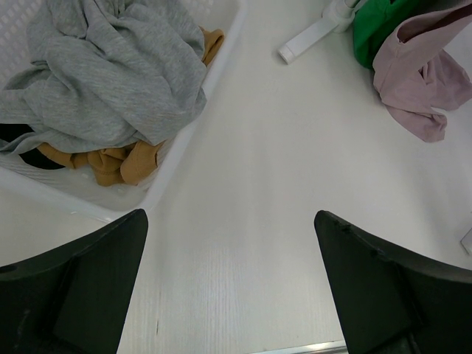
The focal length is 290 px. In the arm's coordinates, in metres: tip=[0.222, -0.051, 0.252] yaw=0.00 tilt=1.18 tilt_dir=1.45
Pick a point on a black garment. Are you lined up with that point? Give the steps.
Black garment: at (10, 132)
Spot straight below the gripper: (180, 246)
Error right in the picture ~ -0.203 m
Error up in the picture ~ 0.118 m
Picture right, in the arm's axes = (cos(yaw), sin(yaw)) = (cos(0.00), sin(0.00)) = (1.000, 0.000)
Picture up, in the arm's axes = (-sin(yaw), cos(yaw)) = (0.000, 1.000)
Move = error right * picture right + error up * picture up = -0.203 * (1.000, 0.000) + 0.118 * (0.000, 1.000) = (-0.203, 0.118) m
New position = tip + move = (0.222, -0.051) + (-0.203, 0.118) = (0.019, 0.067) m
Length of the move = sqrt((-0.203)**2 + 0.118**2) = 0.235 m
Lined up (within 0.02 m)? 0.235 >= 0.02, so no
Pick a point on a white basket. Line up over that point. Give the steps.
White basket: at (218, 14)
Spot straight below the gripper: (180, 246)
Error right in the picture ~ 0.023 m
Error up in the picture ~ 0.316 m
Picture right, in the arm's axes = (cos(yaw), sin(yaw)) = (cos(0.00), sin(0.00)) = (1.000, 0.000)
Picture up, in the arm's axes = (-sin(yaw), cos(yaw)) = (0.000, 1.000)
Move = error right * picture right + error up * picture up = 0.023 * (1.000, 0.000) + 0.316 * (0.000, 1.000) = (0.023, 0.316) m
New position = tip + move = (0.222, -0.051) + (0.023, 0.316) = (0.245, 0.265) m
Length of the move = sqrt(0.023**2 + 0.316**2) = 0.317 m
Lined up before moving (within 0.02 m)? 0.317 >= 0.02, so no
